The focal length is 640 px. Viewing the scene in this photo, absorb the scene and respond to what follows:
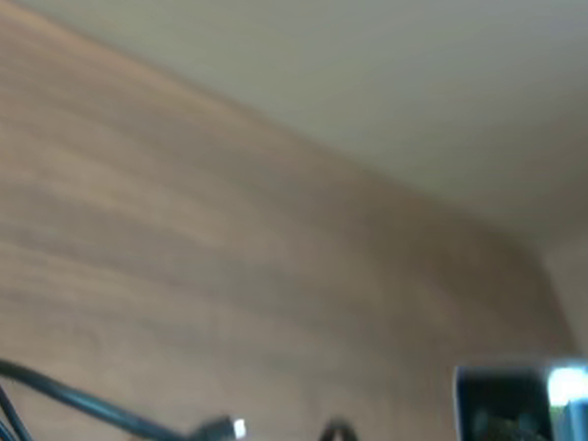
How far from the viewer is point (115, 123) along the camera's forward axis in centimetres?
52.6

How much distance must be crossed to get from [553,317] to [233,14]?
0.664 m

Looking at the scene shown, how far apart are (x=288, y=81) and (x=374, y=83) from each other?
0.297ft

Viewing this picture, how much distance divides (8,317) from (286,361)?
243 mm

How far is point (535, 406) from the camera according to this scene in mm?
238

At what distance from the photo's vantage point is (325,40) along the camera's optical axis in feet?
2.024

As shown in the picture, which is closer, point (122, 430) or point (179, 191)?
point (122, 430)

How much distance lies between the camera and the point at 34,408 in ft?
1.178

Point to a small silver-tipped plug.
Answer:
[236, 428]

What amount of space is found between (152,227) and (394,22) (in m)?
0.300

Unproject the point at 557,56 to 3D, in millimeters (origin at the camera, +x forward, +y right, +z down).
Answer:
(696, 259, -165)

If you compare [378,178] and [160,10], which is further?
[378,178]

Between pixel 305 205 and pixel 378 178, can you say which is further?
pixel 378 178

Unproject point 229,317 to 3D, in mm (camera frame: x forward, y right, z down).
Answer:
(515, -53, 79)

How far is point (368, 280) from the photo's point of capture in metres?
0.686

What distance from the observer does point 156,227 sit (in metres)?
0.504

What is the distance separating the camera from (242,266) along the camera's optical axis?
0.556 meters

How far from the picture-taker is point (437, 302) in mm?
768
